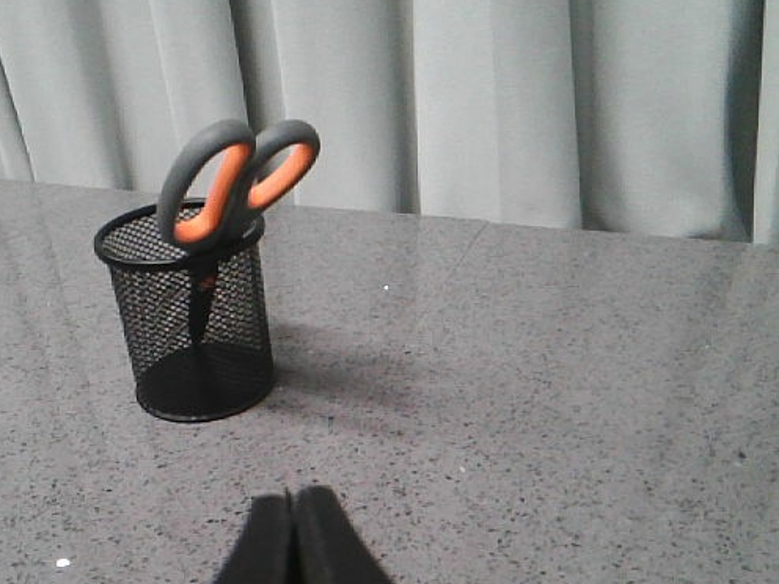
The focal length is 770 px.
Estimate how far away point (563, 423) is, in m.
0.39
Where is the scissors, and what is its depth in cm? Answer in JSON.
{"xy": [239, 195], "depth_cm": 34.3}
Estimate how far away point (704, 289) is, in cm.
49.0
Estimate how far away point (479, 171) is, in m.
0.60
